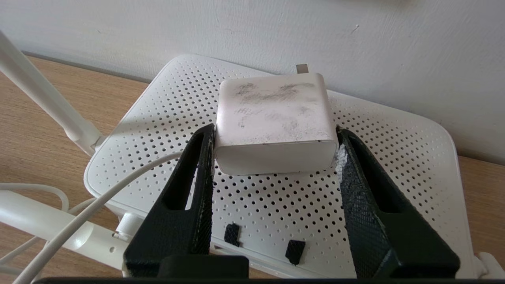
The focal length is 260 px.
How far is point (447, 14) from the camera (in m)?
0.129
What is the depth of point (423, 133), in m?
0.175
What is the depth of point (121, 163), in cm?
14.2
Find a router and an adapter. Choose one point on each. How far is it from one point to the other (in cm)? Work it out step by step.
Router: pixel (276, 205), depth ≈ 13.5 cm
Adapter: pixel (276, 118), depth ≈ 13.0 cm
Gap across the image ≈ 4.5 cm
Depth gap = 13.5 - 13.0 = 0.5 cm
Total distance = sqrt(gap across the image^2 + depth gap^2) = sqrt(4.5^2 + 0.5^2) = 4.5 cm
